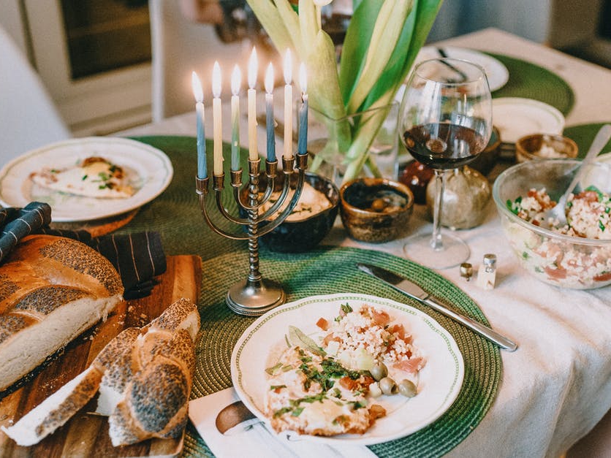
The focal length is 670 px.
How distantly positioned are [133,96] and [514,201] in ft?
9.51

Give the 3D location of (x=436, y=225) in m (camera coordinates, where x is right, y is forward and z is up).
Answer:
(0.24, 1.23, 0.01)

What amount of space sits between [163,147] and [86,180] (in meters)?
0.26

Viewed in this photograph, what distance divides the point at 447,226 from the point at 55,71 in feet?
8.71

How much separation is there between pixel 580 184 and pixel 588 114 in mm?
572

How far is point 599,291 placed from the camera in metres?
1.14

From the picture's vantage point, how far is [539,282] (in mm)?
1161

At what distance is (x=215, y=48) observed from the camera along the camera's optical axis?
2.40 meters

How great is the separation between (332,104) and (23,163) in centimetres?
68

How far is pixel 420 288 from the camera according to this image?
113cm

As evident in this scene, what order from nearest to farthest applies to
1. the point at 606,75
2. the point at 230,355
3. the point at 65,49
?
the point at 230,355 < the point at 606,75 < the point at 65,49

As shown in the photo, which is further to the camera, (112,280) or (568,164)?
(568,164)

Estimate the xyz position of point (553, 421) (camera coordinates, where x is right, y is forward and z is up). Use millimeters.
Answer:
(378, 1007, -293)

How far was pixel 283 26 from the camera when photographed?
50.5 inches

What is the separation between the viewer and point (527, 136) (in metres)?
1.47

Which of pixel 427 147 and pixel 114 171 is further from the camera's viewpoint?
pixel 114 171

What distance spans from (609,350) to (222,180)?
2.15ft

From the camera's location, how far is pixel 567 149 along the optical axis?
4.75 feet

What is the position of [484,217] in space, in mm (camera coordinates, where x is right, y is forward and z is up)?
(361, 1344, 24)

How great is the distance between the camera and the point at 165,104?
2.30 m

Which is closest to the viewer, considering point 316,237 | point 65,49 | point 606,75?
point 316,237

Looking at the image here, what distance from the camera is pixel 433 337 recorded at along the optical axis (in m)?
0.98
